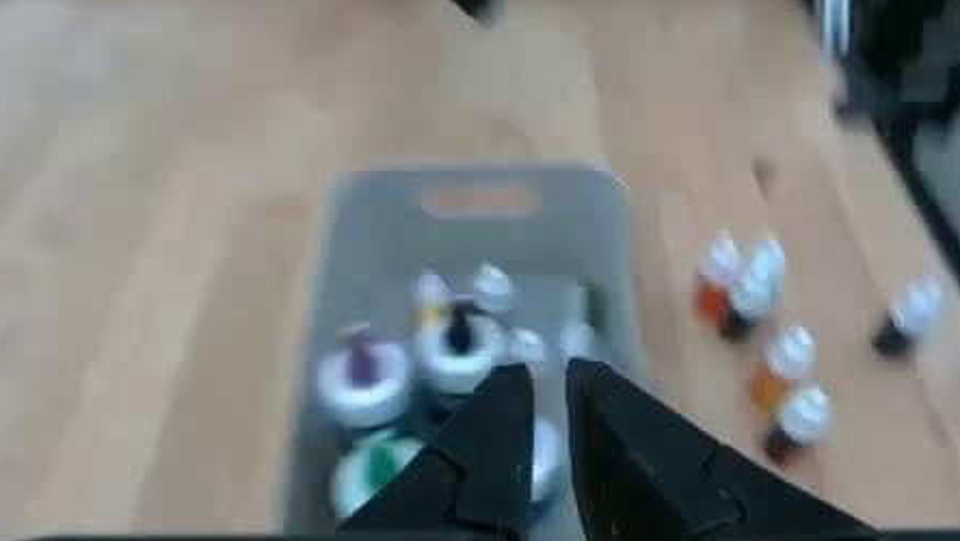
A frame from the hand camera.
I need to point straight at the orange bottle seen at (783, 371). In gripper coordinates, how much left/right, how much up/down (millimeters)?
You'd move 132 millimeters to the right and 107 millimeters down.
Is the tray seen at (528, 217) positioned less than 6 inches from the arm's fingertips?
no
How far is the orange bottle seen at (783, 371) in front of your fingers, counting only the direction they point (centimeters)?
That'd be 19.4 centimeters.
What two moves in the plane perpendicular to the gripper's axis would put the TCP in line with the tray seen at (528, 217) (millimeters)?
The in-plane displacement from the gripper axis to the tray seen at (528, 217) amounts to 15 millimeters to the right and 50 millimeters down.
